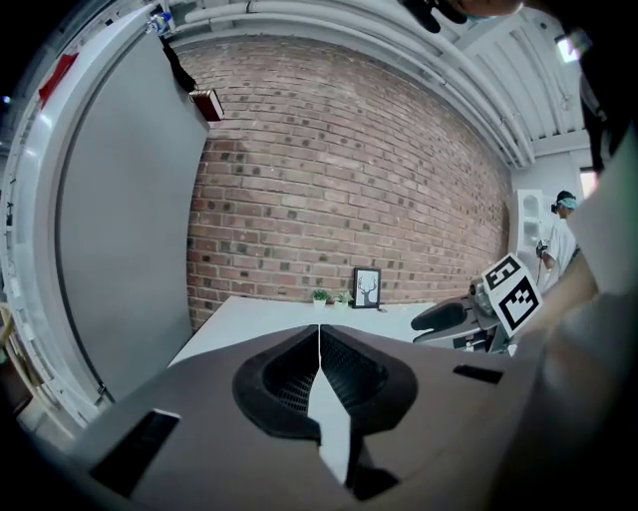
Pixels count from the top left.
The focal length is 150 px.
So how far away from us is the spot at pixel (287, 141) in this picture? ~23.7 inches
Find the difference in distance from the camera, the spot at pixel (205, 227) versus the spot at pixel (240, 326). ~5.7 inches
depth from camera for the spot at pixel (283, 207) ~25.1 inches
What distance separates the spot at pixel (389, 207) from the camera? ~29.2 inches
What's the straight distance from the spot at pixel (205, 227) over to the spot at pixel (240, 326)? ~18.1 inches
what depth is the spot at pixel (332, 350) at ~3.3 inches
